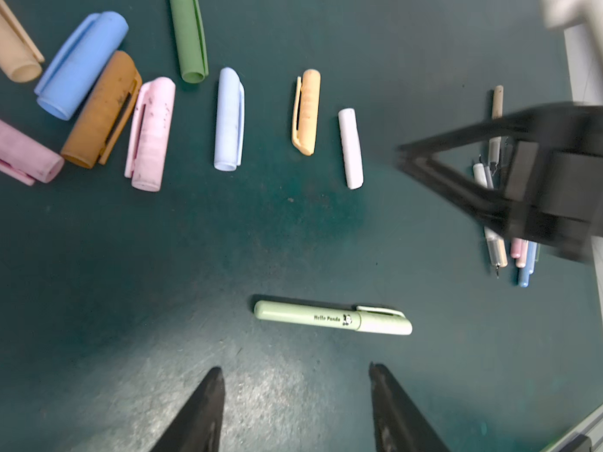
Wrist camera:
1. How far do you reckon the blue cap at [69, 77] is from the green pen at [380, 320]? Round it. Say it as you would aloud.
twenty-three centimetres
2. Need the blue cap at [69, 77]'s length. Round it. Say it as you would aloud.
six centimetres
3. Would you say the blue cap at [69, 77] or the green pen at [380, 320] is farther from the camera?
the green pen
